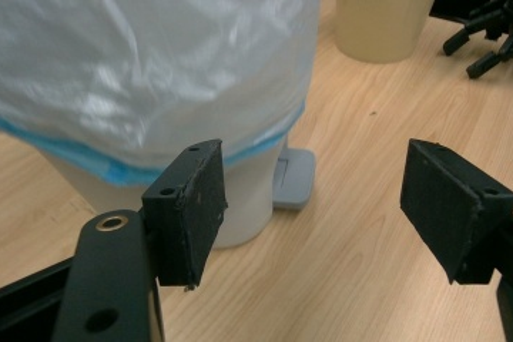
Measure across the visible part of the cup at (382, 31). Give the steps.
Physical span ≈ 12.5 cm
Edges: (337, 31), (419, 31)
Apparent span = 419 - 337 = 82 px
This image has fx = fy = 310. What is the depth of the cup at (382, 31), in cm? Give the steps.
Distance = focal length · physical span / apparent span = 310 · 12.5 / 82 = 47.3 cm
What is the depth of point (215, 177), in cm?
10.2
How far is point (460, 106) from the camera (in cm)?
41.6
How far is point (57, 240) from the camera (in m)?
0.29
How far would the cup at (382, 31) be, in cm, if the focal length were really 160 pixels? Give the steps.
Distance = focal length · physical span / apparent span = 160 · 12.5 / 82 = 24.4 cm
